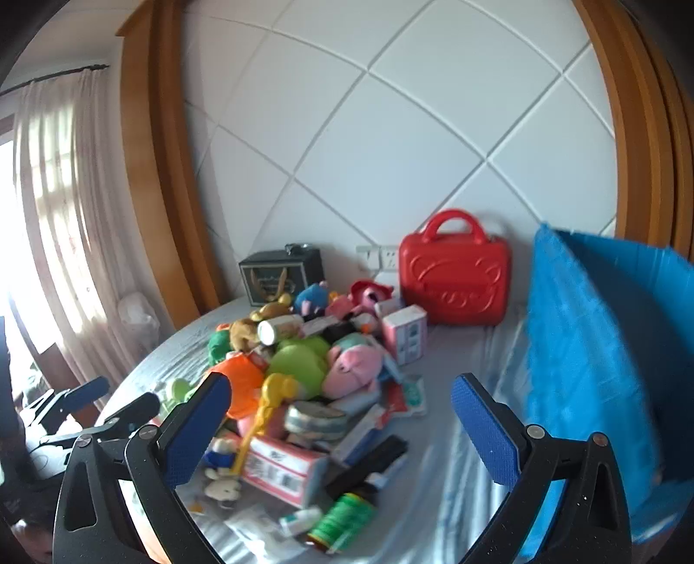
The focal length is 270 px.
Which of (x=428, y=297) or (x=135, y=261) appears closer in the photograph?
(x=428, y=297)

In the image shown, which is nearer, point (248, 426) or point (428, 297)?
point (248, 426)

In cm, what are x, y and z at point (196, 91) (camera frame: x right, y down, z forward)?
(-59.9, -84.6, 73.3)

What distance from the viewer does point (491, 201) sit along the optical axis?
62.5cm

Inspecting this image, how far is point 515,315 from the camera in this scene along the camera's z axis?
0.653 meters

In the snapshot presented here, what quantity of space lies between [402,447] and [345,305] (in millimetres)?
364

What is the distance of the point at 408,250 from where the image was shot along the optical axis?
630 mm

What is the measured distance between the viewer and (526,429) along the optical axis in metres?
0.065

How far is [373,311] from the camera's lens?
25.03 inches

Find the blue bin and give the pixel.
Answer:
(607, 347)

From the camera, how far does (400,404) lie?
1.520ft

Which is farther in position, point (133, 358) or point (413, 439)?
point (133, 358)

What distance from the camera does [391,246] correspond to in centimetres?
79.9

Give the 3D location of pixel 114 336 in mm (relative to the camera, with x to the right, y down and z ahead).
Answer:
(-1438, 253, 1227)

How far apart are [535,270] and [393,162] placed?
472 millimetres

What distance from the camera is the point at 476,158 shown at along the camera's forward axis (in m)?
0.587

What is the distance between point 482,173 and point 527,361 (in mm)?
495

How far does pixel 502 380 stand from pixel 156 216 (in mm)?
1310
